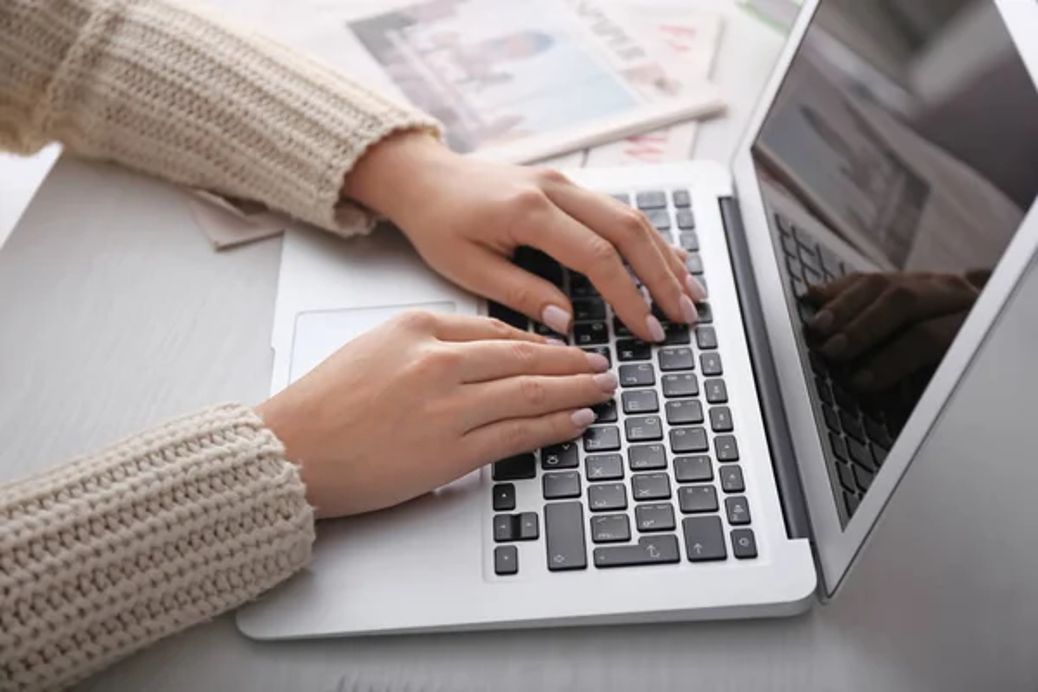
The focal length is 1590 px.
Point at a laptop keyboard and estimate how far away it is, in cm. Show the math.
Location: (634, 440)
Endpoints: (616, 568), (665, 194)
Size in the image = sqrt((665 - 616)^2 + (568 - 194)^2) = 377 px
Actual size ≈ 17.6 cm
Depth = focal length * actual size / size in the image = 1590 * 17.6 / 377 = 74.2 cm
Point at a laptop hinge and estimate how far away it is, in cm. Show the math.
Location: (765, 378)
Endpoints: (727, 198), (800, 537)
Size in the image = sqrt((800 - 727)^2 + (537 - 198)^2) = 347 px
Actual size ≈ 16.8 cm
Depth = focal length * actual size / size in the image = 1590 * 16.8 / 347 = 77.0 cm
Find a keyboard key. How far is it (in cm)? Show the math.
Location: (639, 552)
Endpoints: (595, 559), (677, 547)
Size in the image = sqrt((677 - 595)^2 + (559 - 547)^2) = 83 px
Actual size ≈ 3.7 cm
Depth = focal length * actual size / size in the image = 1590 * 3.7 / 83 = 70.9 cm
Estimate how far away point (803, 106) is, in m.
0.82
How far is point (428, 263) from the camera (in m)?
0.85
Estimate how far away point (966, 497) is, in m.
0.74
